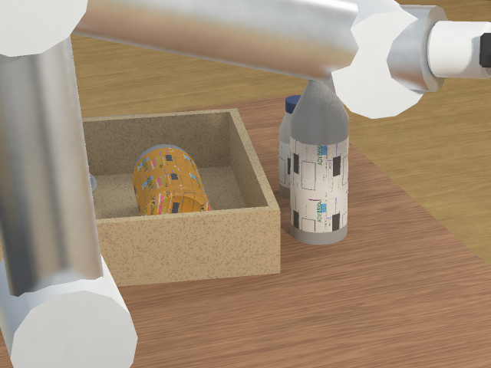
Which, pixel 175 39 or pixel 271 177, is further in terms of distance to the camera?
pixel 271 177

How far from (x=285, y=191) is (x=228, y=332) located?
326 mm

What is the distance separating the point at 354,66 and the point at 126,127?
1.894 ft

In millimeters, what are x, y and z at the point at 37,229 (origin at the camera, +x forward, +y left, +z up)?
(1171, 157, -34)

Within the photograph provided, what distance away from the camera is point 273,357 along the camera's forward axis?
1.496 meters

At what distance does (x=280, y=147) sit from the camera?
181.7cm

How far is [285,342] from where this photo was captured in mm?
1523

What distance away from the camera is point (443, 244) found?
1718 mm

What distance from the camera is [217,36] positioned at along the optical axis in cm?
123.3

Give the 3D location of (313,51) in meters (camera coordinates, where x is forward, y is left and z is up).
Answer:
(1.311, -0.057, 0.112)

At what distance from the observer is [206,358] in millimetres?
1497

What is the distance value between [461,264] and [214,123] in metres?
0.384

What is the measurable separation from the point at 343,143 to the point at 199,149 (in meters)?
0.272

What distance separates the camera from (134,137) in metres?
1.882

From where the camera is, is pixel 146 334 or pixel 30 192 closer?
pixel 30 192

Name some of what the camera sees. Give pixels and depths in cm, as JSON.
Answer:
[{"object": "jar", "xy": [168, 182], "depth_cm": 168.4}]

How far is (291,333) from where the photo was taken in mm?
1540

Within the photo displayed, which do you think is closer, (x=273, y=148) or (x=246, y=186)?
(x=246, y=186)
